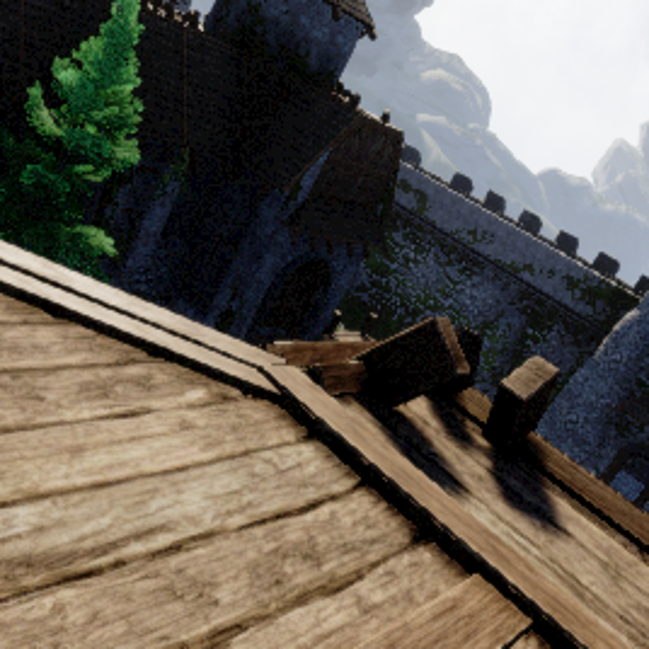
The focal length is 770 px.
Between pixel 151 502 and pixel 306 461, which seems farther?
pixel 306 461

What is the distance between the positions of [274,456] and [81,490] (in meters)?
0.88

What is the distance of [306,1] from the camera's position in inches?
1063

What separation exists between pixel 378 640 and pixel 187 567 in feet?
1.90

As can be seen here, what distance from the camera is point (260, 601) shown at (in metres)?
2.13

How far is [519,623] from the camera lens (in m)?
2.63

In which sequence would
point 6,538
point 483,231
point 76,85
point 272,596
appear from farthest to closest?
point 483,231, point 76,85, point 272,596, point 6,538

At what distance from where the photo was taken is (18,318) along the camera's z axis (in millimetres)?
2906

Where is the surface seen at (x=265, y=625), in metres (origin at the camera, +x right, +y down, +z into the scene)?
(-0.16, 0.80, 2.05)

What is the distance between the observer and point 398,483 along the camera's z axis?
300cm

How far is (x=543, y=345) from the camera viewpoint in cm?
5041

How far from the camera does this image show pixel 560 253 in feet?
162

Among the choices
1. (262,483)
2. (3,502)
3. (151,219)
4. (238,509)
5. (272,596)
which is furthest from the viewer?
(151,219)

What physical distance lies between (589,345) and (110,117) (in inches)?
1473

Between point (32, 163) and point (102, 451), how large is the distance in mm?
18037

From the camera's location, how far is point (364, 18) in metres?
28.5

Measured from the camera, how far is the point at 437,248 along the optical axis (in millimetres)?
54562

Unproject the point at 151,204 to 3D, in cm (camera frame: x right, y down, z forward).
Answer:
(-581, -396, 2535)

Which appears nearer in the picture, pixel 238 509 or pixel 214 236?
pixel 238 509

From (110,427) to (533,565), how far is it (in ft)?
5.60

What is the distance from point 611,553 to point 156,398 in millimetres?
2134

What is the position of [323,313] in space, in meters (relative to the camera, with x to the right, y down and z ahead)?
(-0.16, -0.43, 31.69)
